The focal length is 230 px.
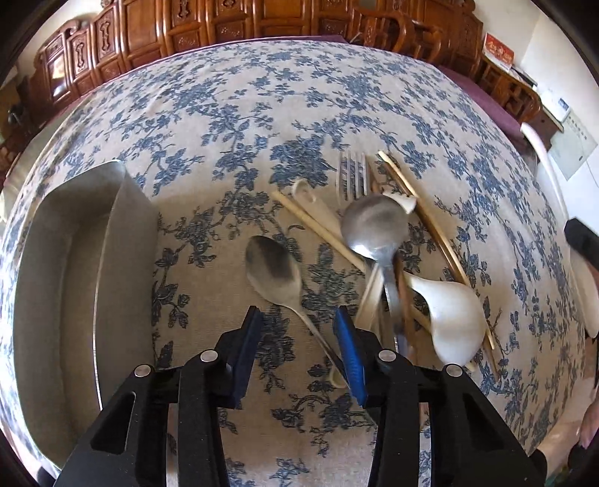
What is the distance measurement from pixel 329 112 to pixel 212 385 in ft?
0.84

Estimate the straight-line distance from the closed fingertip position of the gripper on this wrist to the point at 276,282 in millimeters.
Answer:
24

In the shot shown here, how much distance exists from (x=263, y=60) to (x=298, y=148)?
271 millimetres

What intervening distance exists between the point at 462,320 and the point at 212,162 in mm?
218

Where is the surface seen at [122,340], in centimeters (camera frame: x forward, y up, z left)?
(8.5, -4.3, 8.9)

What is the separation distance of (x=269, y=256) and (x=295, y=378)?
7.6 cm

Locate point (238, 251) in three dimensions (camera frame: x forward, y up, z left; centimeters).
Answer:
(14.4, 0.2, 3.9)

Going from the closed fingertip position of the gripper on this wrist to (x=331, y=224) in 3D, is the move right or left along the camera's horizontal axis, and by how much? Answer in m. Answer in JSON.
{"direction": "right", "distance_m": 0.022}

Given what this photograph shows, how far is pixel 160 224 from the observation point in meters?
0.15

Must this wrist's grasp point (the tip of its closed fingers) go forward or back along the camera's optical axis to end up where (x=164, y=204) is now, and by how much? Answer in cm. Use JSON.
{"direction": "forward", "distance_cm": 2.7}

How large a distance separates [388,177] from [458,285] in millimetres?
106

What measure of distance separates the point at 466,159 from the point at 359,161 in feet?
0.50

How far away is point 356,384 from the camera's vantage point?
0.07 metres

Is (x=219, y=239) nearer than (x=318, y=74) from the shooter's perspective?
Yes

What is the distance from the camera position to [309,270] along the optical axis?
5.58 inches

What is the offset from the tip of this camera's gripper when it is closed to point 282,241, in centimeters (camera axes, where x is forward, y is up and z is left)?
(1.8, 4.3, 1.0)

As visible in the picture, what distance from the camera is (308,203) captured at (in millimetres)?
152

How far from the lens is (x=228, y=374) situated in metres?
0.07

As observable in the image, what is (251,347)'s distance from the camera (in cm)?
9.2

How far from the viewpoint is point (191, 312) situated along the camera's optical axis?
12.7cm

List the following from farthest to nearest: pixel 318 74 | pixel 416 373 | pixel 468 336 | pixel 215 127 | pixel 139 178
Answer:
pixel 318 74, pixel 215 127, pixel 139 178, pixel 468 336, pixel 416 373

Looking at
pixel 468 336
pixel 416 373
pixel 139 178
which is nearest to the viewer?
pixel 416 373

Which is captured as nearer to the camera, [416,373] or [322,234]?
[416,373]

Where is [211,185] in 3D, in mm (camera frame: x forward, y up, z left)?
(165, 54, 68)

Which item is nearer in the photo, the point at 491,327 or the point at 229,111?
the point at 491,327

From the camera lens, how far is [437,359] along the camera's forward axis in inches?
4.72

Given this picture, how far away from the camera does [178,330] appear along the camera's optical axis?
4.79 inches
